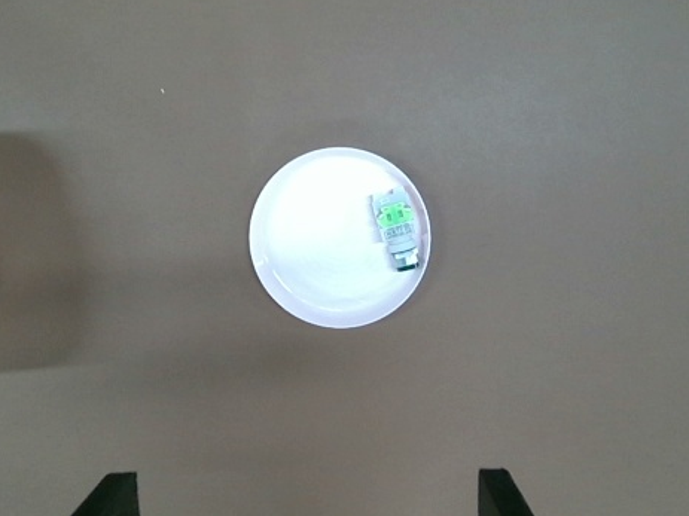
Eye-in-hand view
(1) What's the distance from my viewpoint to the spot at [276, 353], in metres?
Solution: Approximately 0.623 metres
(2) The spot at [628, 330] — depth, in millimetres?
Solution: Approximately 602 millimetres
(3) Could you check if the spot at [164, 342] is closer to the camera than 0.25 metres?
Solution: Nope
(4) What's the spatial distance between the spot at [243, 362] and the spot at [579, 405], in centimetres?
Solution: Approximately 36.7 centimetres
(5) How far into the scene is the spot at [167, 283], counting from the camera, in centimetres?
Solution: Approximately 61.8 centimetres
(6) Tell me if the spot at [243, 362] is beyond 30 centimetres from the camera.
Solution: Yep
